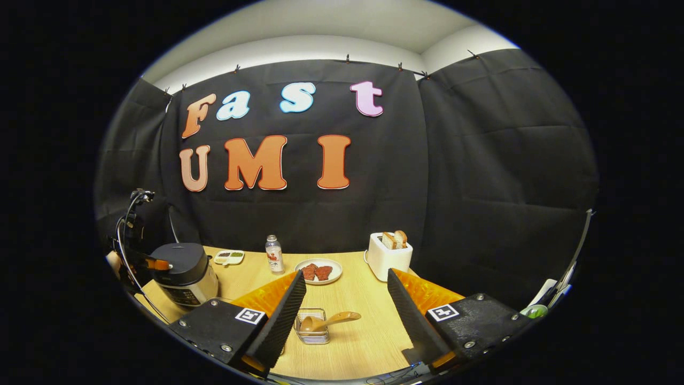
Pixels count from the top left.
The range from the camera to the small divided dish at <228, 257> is 26.4 inches.
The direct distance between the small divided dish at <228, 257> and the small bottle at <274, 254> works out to 13.4 inches.
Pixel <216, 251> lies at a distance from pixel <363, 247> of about 34.4 inches.
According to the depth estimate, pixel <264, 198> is 31.4 inches from the camera.
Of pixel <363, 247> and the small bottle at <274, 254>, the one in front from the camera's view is the small bottle at <274, 254>.
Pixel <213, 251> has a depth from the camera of 29.0 inches.
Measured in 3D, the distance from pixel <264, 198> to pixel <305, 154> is 12.8 inches.
